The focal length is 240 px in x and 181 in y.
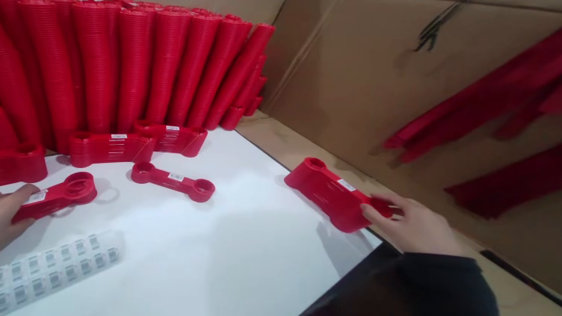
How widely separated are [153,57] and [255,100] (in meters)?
0.388

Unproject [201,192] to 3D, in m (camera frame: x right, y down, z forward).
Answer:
(-0.127, 0.082, 0.410)

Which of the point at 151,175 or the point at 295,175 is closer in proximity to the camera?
the point at 151,175

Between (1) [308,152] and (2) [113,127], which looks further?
(1) [308,152]

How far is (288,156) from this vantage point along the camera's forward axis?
63.3 centimetres

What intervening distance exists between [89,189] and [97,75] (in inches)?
8.94

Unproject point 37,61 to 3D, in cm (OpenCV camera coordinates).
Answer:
(-30.3, -15.9, 19.5)

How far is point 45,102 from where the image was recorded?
0.253m

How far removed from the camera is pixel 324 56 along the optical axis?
604 mm

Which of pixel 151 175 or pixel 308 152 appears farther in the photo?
pixel 308 152

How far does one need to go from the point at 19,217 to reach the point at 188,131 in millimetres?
307

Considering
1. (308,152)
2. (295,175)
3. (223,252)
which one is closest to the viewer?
(223,252)

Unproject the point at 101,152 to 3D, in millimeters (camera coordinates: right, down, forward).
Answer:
(-300, 3, 350)

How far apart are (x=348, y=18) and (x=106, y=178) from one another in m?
0.656

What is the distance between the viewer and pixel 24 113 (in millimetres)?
230

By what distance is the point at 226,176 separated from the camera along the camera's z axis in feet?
1.633

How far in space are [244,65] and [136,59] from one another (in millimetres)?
239

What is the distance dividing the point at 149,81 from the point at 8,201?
311mm

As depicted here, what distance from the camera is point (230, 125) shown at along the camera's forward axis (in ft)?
2.012

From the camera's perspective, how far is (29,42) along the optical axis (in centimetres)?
17.1

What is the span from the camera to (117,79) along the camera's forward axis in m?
0.307

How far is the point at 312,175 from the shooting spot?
51.7 cm

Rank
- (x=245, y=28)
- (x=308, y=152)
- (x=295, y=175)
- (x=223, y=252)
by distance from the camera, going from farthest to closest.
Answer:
(x=308, y=152), (x=295, y=175), (x=245, y=28), (x=223, y=252)
